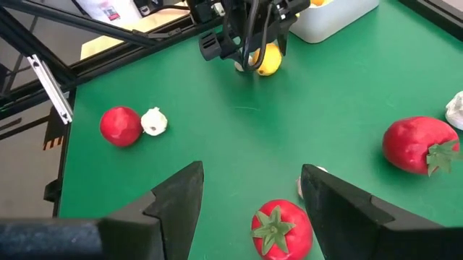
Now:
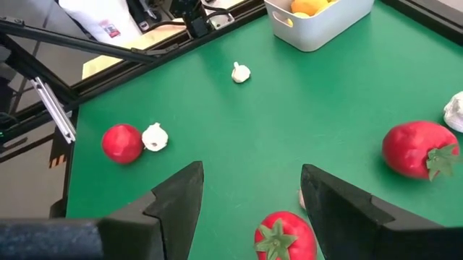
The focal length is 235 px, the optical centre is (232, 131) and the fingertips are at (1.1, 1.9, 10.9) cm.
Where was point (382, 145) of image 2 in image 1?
[382, 139]
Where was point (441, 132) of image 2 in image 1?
[443, 128]
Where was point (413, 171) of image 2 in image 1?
[412, 166]
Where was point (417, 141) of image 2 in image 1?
[419, 137]
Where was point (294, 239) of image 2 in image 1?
[292, 227]
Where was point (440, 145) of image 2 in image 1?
[442, 141]
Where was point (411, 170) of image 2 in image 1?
[411, 165]
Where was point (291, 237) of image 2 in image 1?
[288, 225]
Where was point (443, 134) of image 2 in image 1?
[445, 131]
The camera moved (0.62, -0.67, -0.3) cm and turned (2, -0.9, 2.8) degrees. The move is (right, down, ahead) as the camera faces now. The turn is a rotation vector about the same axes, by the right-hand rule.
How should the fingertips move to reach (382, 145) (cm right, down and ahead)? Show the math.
Same point in image 1: (382, 139)
Lens distortion: small
With the camera's turn undone = (382, 139) rotated by (-2, 0.9, -2.8) degrees = (388, 140)
Shift in x = 388 - 382 = 6 px, too small to triangulate
Estimated depth ≈ 29.4 cm
Right of the camera ≈ 19.0 cm
Down from the camera ≈ 1.8 cm
From the fingertips = (right, down, depth) - fingertips = (19.0, 1.8, 29.4) - (1.1, 1.9, 10.9) = (17.9, -0.1, 18.5) cm
Would closing now pinch that exact spot? no
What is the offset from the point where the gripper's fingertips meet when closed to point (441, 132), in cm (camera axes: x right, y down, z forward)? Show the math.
Same point in image 1: (443, 128)
Lens distortion: small
With the camera's turn undone = (443, 128) rotated by (-2, 0.9, -2.8) degrees = (449, 126)
Shift in x = 449 - 441 = 8 px, too small to triangulate
Estimated depth ≈ 25.0 cm
Right of the camera ≈ 22.6 cm
Down from the camera ≈ 0.1 cm
From the fingertips = (right, down, depth) - fingertips = (22.6, 0.1, 25.0) - (1.1, 1.9, 10.9) = (21.5, -1.8, 14.1) cm
Would closing now pinch that exact spot? no
